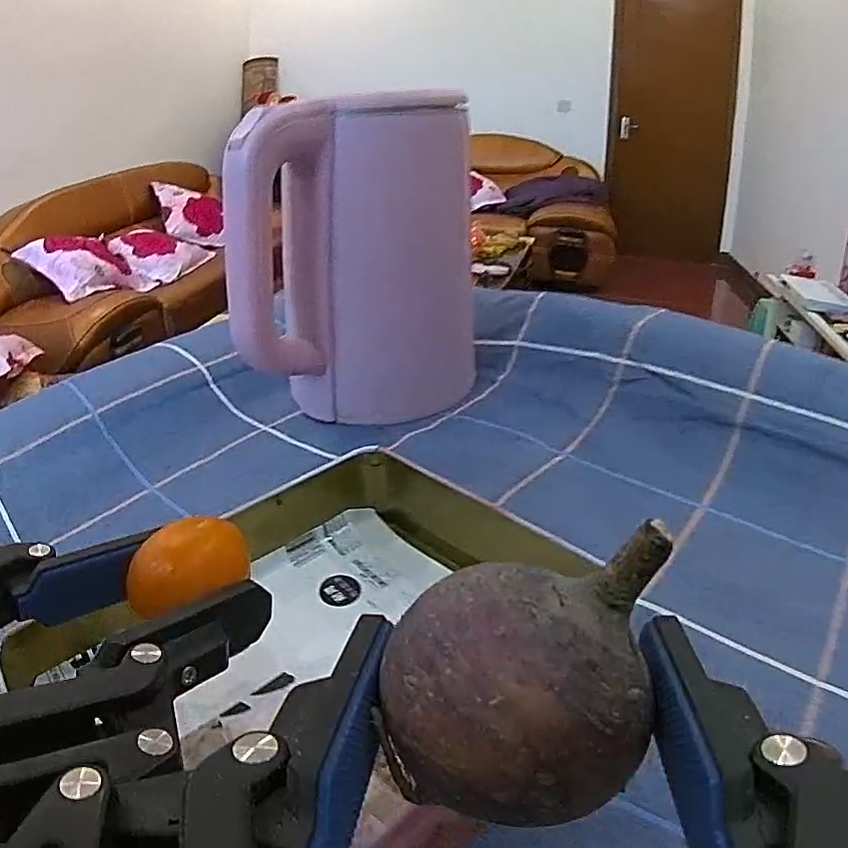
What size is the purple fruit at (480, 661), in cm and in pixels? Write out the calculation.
Real size ≈ 4.3 cm
Opposite edges: (386, 651), (650, 681)
Size in the image = √((650 - 386)² + (681 - 651)²) = 266 px
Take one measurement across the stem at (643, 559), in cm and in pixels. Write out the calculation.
Real size ≈ 1.6 cm
Opposite edges: (603, 602), (668, 534)
Size in the image = √((668 - 603)² + (602 - 534)²) = 94 px
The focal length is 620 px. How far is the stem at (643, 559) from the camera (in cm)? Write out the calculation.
Depth = focal length × real size / size in the image = 620 × 1.6 / 94 = 10.6 cm
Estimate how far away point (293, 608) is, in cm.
25.2
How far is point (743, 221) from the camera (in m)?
3.697
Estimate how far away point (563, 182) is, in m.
3.267
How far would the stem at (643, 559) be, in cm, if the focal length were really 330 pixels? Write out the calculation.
Depth = focal length × real size / size in the image = 330 × 1.6 / 94 = 5.6 cm
